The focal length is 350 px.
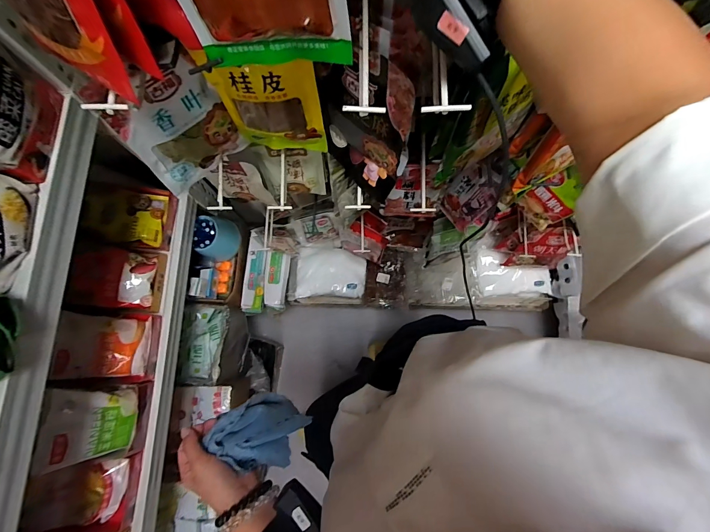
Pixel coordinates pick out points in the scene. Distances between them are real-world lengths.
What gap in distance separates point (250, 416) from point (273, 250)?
2.258ft

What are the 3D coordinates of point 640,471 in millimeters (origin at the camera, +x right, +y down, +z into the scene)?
(134, 97, 163)

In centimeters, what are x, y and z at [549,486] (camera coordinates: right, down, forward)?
(10.3, 11.8, 18.3)

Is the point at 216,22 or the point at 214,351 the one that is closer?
the point at 216,22

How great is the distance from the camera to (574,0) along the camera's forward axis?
8.36 inches

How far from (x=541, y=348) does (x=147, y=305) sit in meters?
0.877

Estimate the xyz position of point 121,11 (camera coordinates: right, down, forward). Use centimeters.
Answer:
(-17.7, -19.4, 26.3)

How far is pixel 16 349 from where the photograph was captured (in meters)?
0.452

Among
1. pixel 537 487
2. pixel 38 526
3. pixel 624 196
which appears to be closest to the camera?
pixel 537 487

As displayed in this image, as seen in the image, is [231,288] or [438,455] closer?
[438,455]

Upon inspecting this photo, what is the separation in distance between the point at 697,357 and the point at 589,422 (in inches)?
2.41

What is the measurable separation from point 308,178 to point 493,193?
1.183 ft

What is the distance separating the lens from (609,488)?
0.167 m

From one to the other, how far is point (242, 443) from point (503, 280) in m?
0.966

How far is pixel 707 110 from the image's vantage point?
18.5cm

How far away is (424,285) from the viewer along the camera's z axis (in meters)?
1.147

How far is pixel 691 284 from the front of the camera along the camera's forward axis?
174 mm

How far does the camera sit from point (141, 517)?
768 millimetres

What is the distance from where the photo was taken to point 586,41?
0.215m

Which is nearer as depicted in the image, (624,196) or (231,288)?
(624,196)

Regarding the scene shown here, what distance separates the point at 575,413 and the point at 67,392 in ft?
2.729

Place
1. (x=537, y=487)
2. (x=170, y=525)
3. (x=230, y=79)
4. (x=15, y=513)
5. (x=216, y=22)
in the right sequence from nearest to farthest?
1. (x=537, y=487)
2. (x=216, y=22)
3. (x=230, y=79)
4. (x=15, y=513)
5. (x=170, y=525)

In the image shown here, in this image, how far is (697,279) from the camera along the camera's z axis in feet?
0.564
